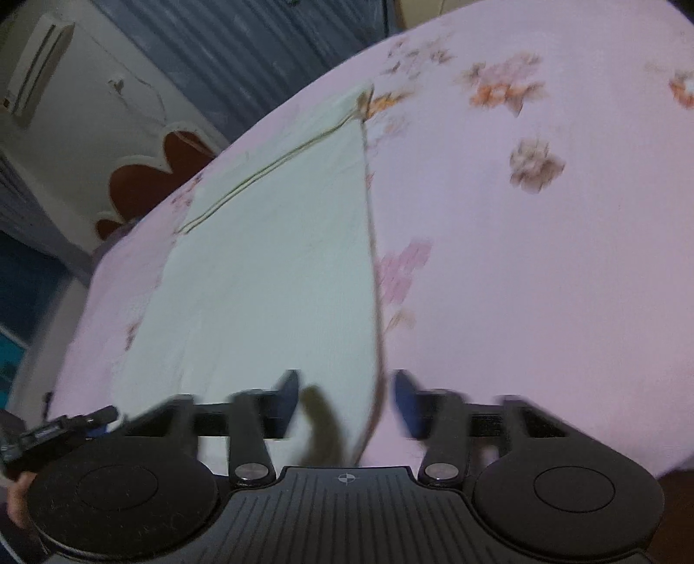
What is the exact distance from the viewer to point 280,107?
0.67m

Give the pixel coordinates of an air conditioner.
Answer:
(37,70)

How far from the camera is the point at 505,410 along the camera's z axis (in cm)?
7.8

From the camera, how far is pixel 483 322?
150 mm

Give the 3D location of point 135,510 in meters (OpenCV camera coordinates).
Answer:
(-0.039, 0.039, 0.040)

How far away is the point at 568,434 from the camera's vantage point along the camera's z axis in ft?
0.20

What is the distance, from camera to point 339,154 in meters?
0.34

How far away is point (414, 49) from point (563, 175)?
1.564ft

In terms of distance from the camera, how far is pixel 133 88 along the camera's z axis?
130.9 cm

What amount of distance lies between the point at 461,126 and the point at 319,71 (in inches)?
61.41

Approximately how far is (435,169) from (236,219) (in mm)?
278

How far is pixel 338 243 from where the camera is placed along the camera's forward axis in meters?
0.25

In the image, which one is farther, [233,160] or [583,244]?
[233,160]

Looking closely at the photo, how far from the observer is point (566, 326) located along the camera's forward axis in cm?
12.3

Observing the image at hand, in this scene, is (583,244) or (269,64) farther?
(269,64)

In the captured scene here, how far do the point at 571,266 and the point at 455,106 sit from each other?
0.23 meters

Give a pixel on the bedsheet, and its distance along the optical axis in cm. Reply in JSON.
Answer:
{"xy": [542, 282], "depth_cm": 14.1}

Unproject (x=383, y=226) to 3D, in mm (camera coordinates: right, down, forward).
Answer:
(26, -54, 231)

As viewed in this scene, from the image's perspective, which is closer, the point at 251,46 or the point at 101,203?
the point at 251,46
